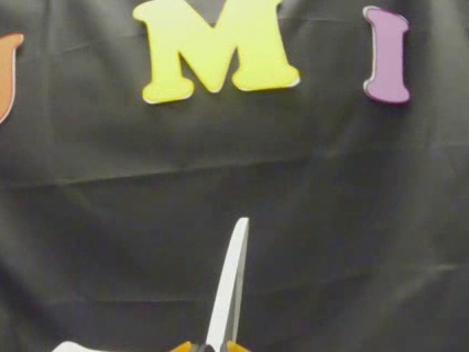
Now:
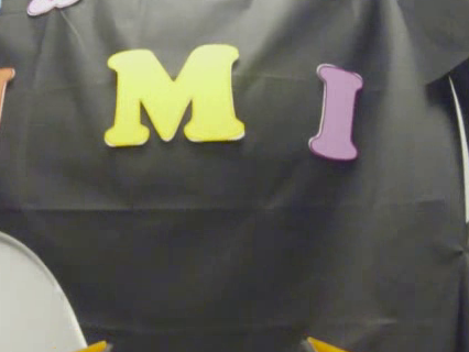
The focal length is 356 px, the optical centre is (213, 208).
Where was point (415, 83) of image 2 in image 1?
[459, 26]
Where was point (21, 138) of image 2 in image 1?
[42, 106]
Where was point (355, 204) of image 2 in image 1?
[411, 147]
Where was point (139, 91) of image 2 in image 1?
[175, 42]
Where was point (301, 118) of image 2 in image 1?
[353, 61]
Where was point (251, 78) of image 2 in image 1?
[298, 21]
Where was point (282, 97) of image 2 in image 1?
[332, 40]
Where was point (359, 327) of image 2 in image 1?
[422, 274]
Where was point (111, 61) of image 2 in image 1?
[137, 11]
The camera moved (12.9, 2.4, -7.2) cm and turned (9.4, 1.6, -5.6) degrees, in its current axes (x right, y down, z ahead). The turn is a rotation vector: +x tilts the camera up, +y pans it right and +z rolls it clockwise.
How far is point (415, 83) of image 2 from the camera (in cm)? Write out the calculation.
In image 1: (459, 26)
Lens distortion: too large to triangulate
Depth by eye ≈ 83.0 cm
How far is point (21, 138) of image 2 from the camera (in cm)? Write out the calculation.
In image 1: (42, 106)
Lens distortion: too large to triangulate
Depth by eye ≈ 99.7 cm
